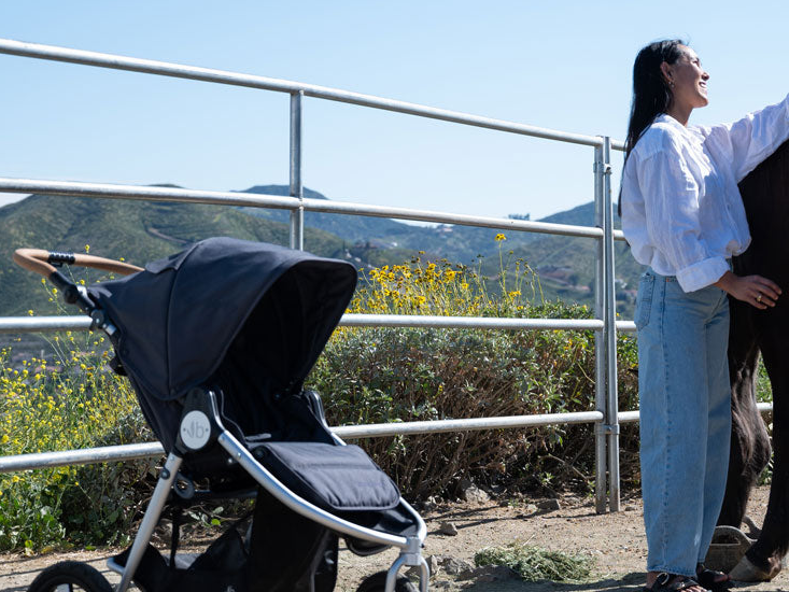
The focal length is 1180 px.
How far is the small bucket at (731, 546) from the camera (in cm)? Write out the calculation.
Edge pixels: (736, 527), (721, 572)
Physical size ≈ 17.1 cm
Size in pixels = √((736 - 721)² + (572 - 527)²) = 47 px
Distance = focal length · physical size / size in pixels = 1180 · 17.1 / 47 = 429.3 cm
